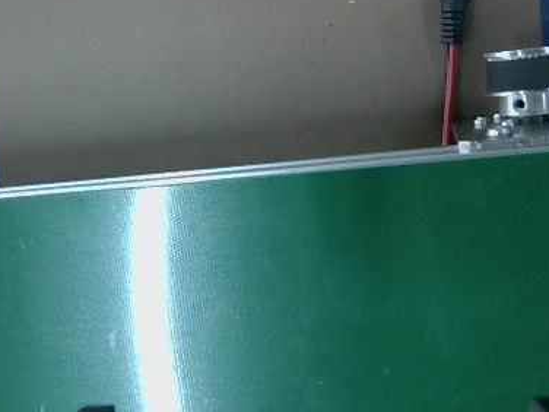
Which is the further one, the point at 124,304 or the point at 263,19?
the point at 263,19

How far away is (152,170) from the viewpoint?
28.7 centimetres

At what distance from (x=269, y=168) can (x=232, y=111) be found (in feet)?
0.224

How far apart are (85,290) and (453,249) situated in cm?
12.1

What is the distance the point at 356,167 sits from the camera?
0.202 m

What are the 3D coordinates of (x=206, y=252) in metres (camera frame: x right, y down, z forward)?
(-0.022, 0.015, 0.218)

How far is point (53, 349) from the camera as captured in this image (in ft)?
0.778

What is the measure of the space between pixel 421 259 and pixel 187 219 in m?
0.074

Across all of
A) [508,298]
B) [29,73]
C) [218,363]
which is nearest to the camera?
[508,298]

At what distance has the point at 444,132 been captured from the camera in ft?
0.837

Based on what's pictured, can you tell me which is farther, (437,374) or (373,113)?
(373,113)

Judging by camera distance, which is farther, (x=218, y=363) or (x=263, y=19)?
(x=263, y=19)

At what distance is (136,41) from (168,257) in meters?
0.104

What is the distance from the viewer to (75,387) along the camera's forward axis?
0.238 metres

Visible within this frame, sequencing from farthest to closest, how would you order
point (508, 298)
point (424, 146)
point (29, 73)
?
point (29, 73)
point (424, 146)
point (508, 298)

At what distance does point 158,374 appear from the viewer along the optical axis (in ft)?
0.758

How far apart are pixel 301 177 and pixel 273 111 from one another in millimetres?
72

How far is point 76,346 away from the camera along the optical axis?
0.772 feet

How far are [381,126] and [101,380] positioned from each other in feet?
0.457

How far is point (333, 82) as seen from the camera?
264 mm

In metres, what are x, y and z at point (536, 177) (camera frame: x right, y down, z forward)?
(0.075, -0.008, 0.193)

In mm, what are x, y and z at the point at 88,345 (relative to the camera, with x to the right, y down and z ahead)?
(-64, 48, 234)

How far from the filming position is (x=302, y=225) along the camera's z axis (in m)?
0.210
